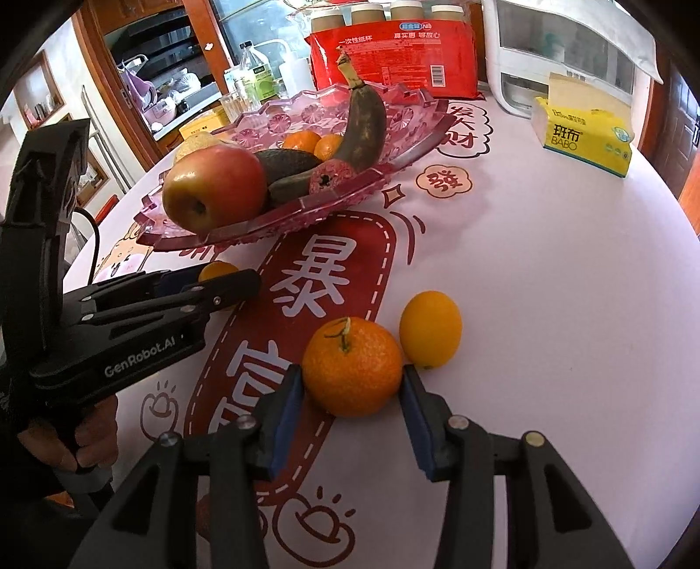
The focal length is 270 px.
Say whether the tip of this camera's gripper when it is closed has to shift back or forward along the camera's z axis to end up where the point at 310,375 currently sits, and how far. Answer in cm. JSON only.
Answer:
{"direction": "back", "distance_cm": 2.0}

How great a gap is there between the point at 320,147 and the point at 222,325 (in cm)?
17.5

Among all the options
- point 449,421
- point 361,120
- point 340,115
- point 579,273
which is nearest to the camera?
point 449,421

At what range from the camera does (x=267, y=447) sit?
2.71 inches

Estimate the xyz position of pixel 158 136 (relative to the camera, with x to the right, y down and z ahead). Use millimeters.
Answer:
(-1033, -883, 945)

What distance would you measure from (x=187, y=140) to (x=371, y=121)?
15.8 cm

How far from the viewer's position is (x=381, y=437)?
116mm

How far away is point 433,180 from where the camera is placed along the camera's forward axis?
0.212 meters

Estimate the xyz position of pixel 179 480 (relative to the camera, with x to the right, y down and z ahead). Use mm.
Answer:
(-48, 50, 51)

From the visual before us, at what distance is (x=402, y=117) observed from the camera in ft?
0.662

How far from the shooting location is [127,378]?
0.226 ft

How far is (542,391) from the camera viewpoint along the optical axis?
0.108 m

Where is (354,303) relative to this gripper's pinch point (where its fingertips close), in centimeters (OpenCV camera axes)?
(0.1, -3.5, 3.0)

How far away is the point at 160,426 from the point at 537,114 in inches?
20.54

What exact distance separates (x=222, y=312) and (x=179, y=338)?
91 millimetres

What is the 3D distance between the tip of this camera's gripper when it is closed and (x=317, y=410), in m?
0.027

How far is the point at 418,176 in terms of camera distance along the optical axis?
219 mm

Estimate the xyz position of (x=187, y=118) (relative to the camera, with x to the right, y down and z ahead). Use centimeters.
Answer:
(-96.4, -108.0, 108.3)

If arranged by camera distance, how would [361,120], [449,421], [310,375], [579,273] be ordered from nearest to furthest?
[449,421], [310,375], [579,273], [361,120]

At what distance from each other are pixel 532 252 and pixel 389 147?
14.7 cm

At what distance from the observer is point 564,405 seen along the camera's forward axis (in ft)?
0.328

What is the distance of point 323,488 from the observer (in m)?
0.107

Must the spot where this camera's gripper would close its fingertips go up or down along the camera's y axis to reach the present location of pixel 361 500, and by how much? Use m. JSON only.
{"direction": "down", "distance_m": 0.057}

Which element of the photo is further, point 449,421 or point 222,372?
point 222,372

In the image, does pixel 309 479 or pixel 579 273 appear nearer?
pixel 309 479

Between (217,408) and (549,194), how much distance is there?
1.021 feet

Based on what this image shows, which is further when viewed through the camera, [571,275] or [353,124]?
[353,124]
